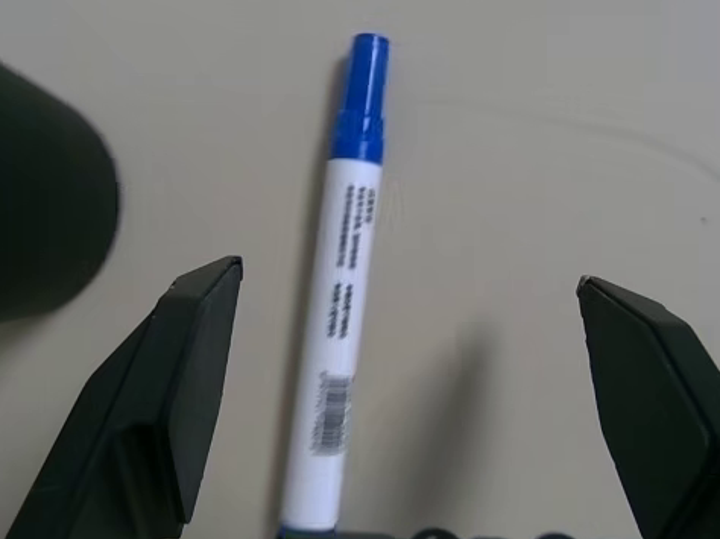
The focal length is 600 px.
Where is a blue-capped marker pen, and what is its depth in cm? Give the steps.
Pixel: (339, 319)
Opposite edges: (312, 280), (366, 287)
Span in the image = sqrt((366 - 312)^2 + (287 - 280)^2) = 54 px
Actual span: about 1.3 cm
Distance from the camera = focal length * actual span / span in the image = 600 * 1.3 / 54 = 14.4 cm
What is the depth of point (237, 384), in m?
0.159
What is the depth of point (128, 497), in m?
0.079
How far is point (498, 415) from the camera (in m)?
0.153
